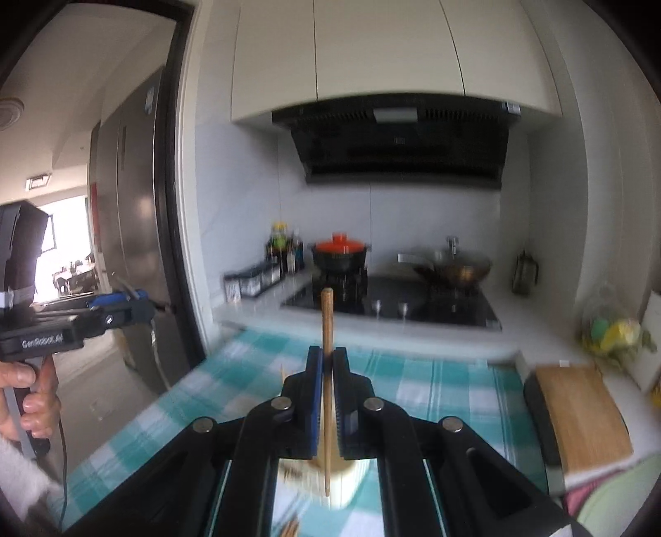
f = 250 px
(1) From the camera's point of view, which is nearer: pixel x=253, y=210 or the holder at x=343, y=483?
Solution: holder at x=343, y=483
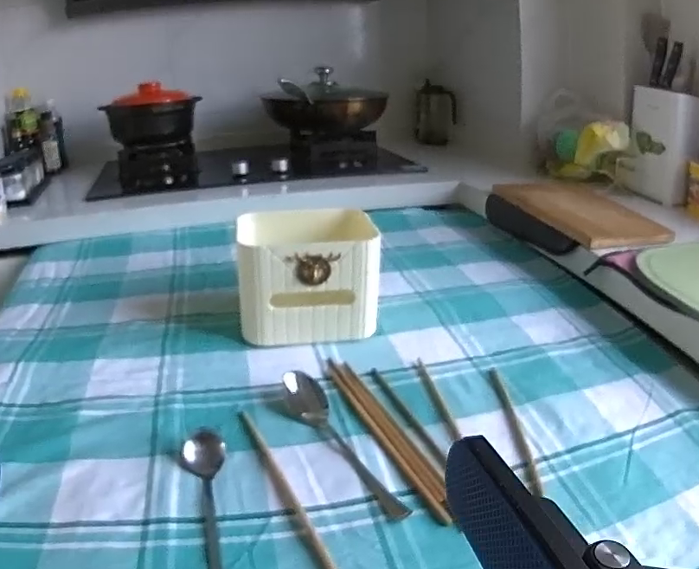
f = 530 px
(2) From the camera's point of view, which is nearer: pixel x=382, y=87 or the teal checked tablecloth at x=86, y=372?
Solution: teal checked tablecloth at x=86, y=372
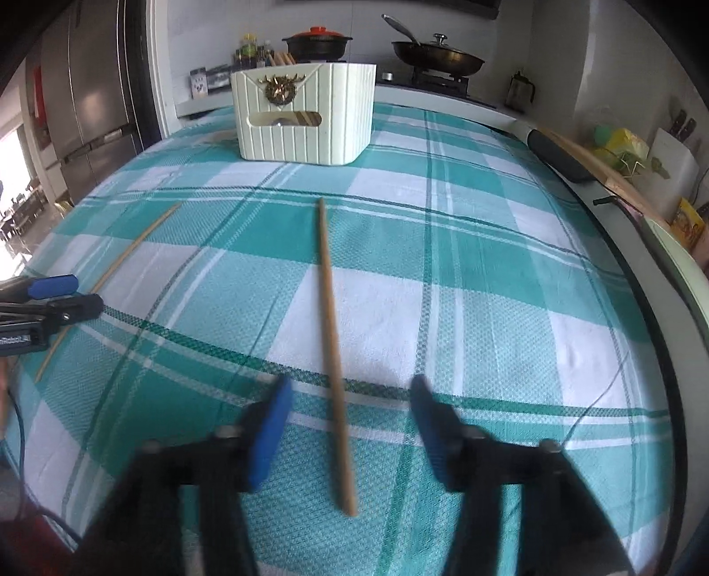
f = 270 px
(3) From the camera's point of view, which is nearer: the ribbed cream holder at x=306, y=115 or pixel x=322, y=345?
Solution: pixel x=322, y=345
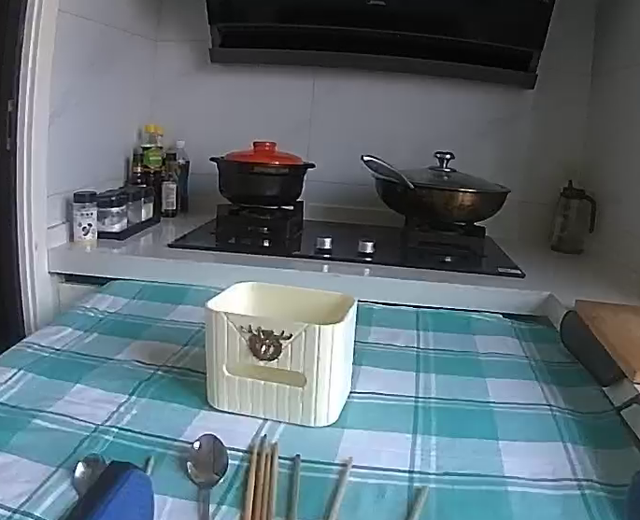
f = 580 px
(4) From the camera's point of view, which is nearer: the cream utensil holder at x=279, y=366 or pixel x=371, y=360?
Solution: cream utensil holder at x=279, y=366
